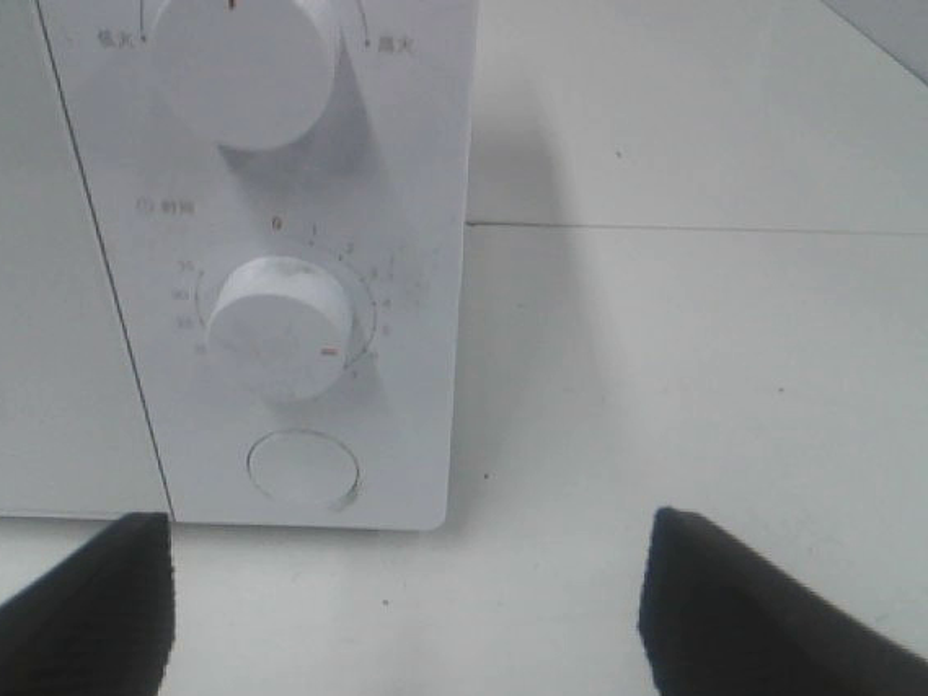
**To push the white knob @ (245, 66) off the farther of the photo's left and right edges, which side of it do I poke, right or left? Answer in JSON.**
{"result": "left"}

**Suppose the left side of the image were blacked out. Would the white knob be hidden? Answer in JSON.**
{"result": "yes"}

**Turn the image a quarter turn anticlockwise: which of the white knob or the round button @ (302, 468) is then nearer the right-hand edge? Answer in JSON.**
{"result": "the round button"}

**With columns numbered from the left edge, is the column shift that would bring the round button @ (302, 468) to the centre positive or negative? Answer in JSON.**
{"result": "positive"}

**Suppose a robot drags the microwave @ (175, 215) a little to the left. Relative to the image, is that away from the centre or toward the centre? Answer in JSON.**
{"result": "away from the centre"}

**For a time-of-flight sensor at the lens, would the white knob or the round button @ (302, 468) return its echo later? Answer the white knob or the round button @ (302, 468). Answer in JSON.**
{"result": "the round button"}

